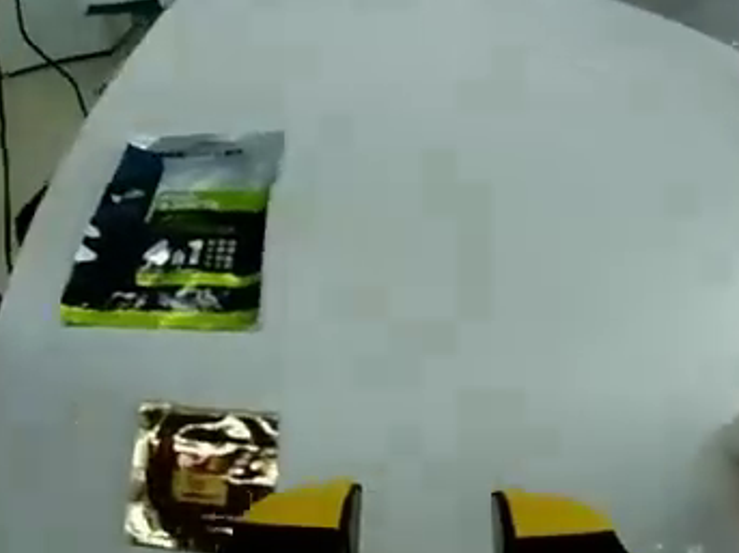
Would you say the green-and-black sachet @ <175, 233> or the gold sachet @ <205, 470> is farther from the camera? The green-and-black sachet, I'd say.
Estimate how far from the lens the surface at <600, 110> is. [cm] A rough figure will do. Its depth is about 40 cm.
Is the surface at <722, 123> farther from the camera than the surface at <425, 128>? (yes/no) Yes
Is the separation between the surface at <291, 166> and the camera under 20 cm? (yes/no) No
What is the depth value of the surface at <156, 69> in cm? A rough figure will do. Depth: 38 cm.
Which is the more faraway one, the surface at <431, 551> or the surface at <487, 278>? The farther one is the surface at <487, 278>.
